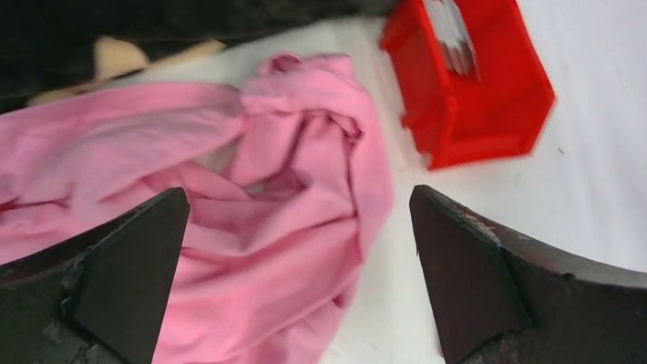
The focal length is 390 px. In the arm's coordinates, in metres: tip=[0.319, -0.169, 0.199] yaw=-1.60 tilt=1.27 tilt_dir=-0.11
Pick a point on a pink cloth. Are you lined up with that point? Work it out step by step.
Pink cloth: at (275, 136)
Spot straight below the gripper: (251, 242)
Gap right in the picture ≈ 0.017 m
Gap up in the picture ≈ 0.082 m
Picture right, in the arm's axes = (cos(yaw), sin(yaw)) = (cos(-1.60), sin(-1.60)) = (-0.029, -1.000)
Picture up, in the arm's axes = (-sin(yaw), cos(yaw)) = (1.000, -0.029)
Move = gap right × picture right + gap up × picture up = 0.017 × (-0.029, -1.000) + 0.082 × (1.000, -0.029) = (0.082, -0.019) m
Goal = tip + move = (0.319, -0.169) + (0.082, -0.019) = (0.401, -0.188) m
Length of the move = √(0.082² + (-0.019)²) = 0.084 m
Lined up (within 0.02 m)? 0.084 ≥ 0.02, so no
